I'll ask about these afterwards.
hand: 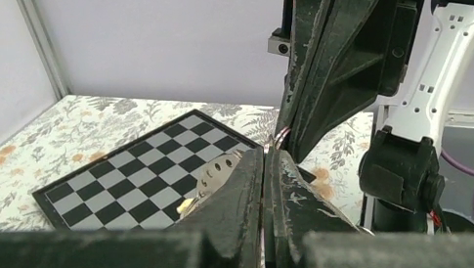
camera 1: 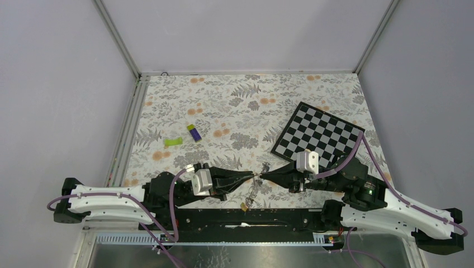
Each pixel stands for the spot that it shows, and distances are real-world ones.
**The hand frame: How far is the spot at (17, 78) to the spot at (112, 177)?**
40.0 cm

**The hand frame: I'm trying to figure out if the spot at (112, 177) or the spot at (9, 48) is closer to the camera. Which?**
The spot at (112, 177), it seems.

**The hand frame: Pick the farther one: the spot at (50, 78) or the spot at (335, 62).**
The spot at (50, 78), by depth.

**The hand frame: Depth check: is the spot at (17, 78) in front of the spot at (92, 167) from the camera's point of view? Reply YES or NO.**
NO

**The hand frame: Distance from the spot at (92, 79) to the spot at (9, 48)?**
Around 17.7 cm, point to point.

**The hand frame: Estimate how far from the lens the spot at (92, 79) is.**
100.1 cm or so.

